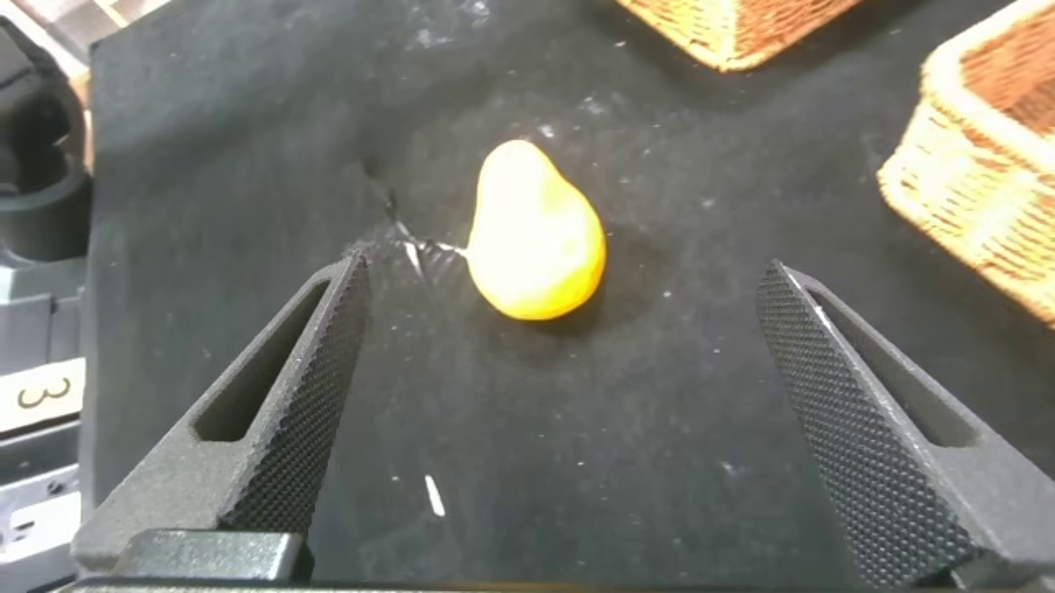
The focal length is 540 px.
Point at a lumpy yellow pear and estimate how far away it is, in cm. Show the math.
Location: (536, 238)
Edge pixels: (524, 318), (551, 164)
Span in the image = sqrt((551 - 524)**2 + (318 - 164)**2) = 156 px
Real span ~ 7.4 cm
Distance = focal length * real span / span in the image = 540 * 7.4 / 156 = 25.6 cm
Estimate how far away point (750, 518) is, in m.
0.216
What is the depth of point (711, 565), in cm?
21.2
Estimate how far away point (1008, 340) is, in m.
0.221
